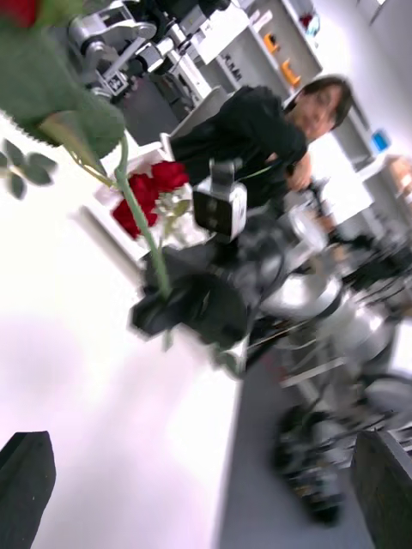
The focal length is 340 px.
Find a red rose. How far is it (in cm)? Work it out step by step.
Location: (163, 176)
Endpoints: (164, 161), (175, 189)
Size in pixels = sqrt((175 - 164)^2 + (189 - 161)^2) = 30 px
Actual size: about 6.6 cm
Depth = focal length * actual size / size in pixels = 340 * 6.6 / 30 = 74.8 cm
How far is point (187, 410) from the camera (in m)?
0.574
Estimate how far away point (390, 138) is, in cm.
400.6
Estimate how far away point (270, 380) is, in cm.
270.3
